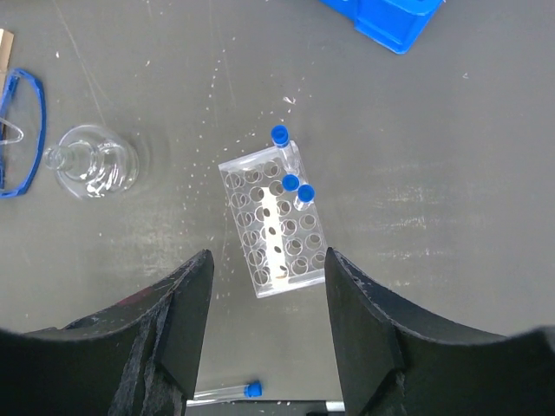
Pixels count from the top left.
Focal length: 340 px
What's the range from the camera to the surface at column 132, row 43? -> Looks like 0.369 metres.
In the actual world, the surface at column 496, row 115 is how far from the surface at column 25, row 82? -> roughly 0.507 metres
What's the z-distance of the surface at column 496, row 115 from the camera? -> Roughly 0.312 metres.
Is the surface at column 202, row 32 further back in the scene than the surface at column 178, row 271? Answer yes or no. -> yes
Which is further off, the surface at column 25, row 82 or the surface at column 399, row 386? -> The surface at column 25, row 82 lies farther out.
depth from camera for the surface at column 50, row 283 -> 0.397 metres.
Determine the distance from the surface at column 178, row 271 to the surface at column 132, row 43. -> Somewhere around 0.350 metres.
